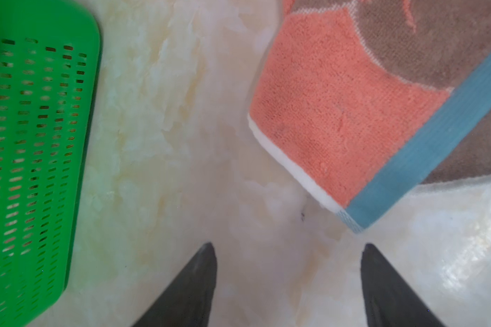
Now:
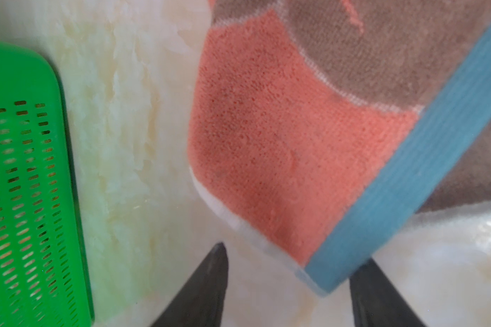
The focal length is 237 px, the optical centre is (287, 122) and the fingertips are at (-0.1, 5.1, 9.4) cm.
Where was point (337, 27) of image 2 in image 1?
[396, 26]
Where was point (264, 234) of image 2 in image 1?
[315, 181]
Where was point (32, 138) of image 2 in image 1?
[68, 83]
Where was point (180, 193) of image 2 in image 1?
[206, 156]
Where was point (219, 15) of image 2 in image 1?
[302, 5]
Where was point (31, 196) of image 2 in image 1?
[52, 137]
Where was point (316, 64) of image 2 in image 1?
[373, 53]
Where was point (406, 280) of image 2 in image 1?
[404, 243]
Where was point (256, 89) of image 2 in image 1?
[320, 66]
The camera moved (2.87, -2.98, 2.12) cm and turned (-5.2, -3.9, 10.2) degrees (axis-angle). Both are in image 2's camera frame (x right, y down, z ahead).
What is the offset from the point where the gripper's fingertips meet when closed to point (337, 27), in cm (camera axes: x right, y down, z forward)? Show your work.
Same point in image 1: (396, 26)
Lens distortion: small
With the camera's turn undone = (396, 26) rotated by (5.2, 3.9, -10.2) degrees = (399, -25)
Parallax in x = 399 - 337 = 62 px
Pixels from centre = 399 - 287 = 112 px
Depth = (focal length · move right - pixels from centre · move ahead) / parallax = (237 · 2.87 - 112 · 2.12) / 62 = (680.19 - 237.44) / 62 = 442.75 / 62 = 7.1 cm
Right of the camera ≈ 1.5 cm
Down from the camera ≈ -2.7 cm
Offset = (right, down, depth) - fingertips = (1.5, -2.7, 7.1) - (-0.1, 5.1, 9.4) = (1.6, -7.8, -2.3) cm
Between the fingers? no
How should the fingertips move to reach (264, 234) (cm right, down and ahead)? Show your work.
Same point in image 1: (315, 181)
Lens distortion: small
With the camera's turn undone = (315, 181) rotated by (5.2, 3.9, -10.2) degrees = (339, 152)
Parallax in y = 152 - 234 = -82 px
Pixels from centre = 152 - 122 = 30 px
Depth = (focal length · move down - pixels from centre · move ahead) / parallax = (237 · (-2.98) - 30 · 2.12) / (-82) = (-706.26 - 63.6) / (-82) = -769.86 / (-82) = 9.4 cm
Right of the camera ≈ -0.9 cm
Down from the camera ≈ 4.2 cm
Offset = (right, down, depth) - fingertips = (-0.9, 4.2, 9.4) - (-0.1, 5.1, 9.4) = (-0.8, -0.9, 0.0) cm
Between the fingers? yes
